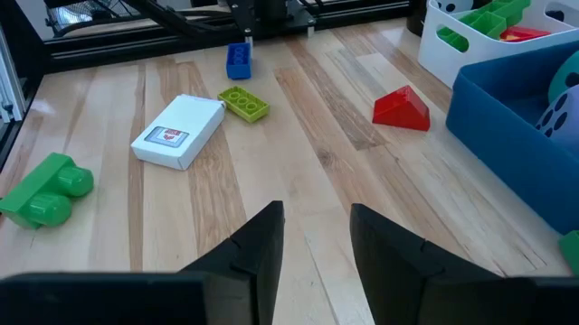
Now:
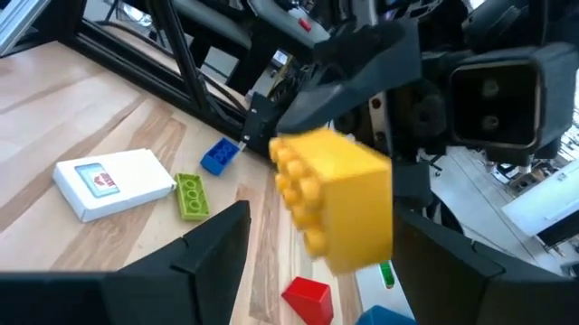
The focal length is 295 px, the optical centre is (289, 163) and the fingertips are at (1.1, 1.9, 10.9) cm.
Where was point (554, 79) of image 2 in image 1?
out of view
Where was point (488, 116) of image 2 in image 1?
out of view
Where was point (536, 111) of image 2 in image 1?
out of view
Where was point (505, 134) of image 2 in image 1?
out of view
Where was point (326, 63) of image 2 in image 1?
out of view
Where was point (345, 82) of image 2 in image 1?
out of view
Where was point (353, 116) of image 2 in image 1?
out of view
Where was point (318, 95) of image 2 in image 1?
out of view
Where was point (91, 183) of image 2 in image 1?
[165, 141]
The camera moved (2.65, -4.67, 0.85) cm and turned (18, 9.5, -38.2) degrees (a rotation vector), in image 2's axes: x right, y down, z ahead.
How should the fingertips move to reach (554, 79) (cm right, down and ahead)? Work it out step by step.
In image 1: out of view, so can't triangulate
Depth by eye ≈ 13.6 cm
Right of the camera = (x - centre x) × depth / focal length = (554 - 289) × 13.6 / 295 = 12.2 cm
Down from the camera = (y - centre y) × depth / focal length = (79 - 163) × 13.6 / 295 = -3.9 cm
Offset = (right, down, depth) - fingertips = (12.2, -3.9, 13.6) - (1.1, 1.9, 10.9) = (11.1, -5.8, 2.7) cm
Would closing now pinch that exact spot? no
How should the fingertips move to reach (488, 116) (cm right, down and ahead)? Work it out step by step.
In image 1: out of view, so can't triangulate
Depth by eye ≈ 15.8 cm
Right of the camera ≈ 10.8 cm
Down from the camera ≈ -2.6 cm
Offset = (right, down, depth) - fingertips = (10.8, -2.6, 15.8) - (1.1, 1.9, 10.9) = (9.7, -4.5, 4.9) cm
Would closing now pinch that exact spot? no
